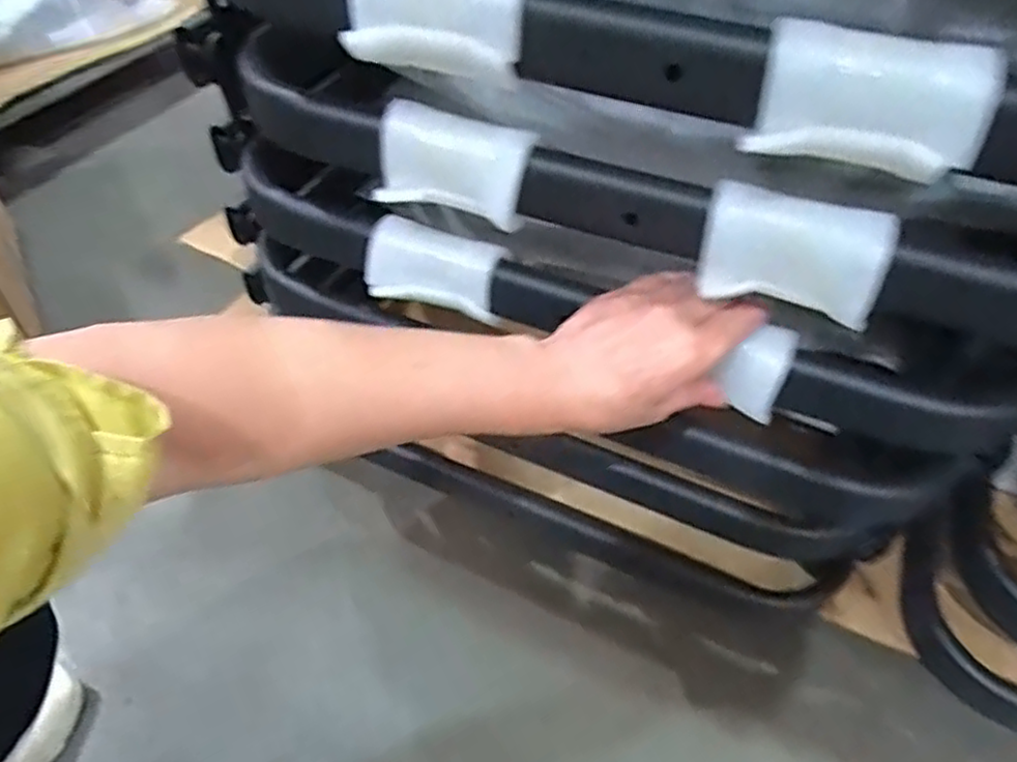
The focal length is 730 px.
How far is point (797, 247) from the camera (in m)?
0.343
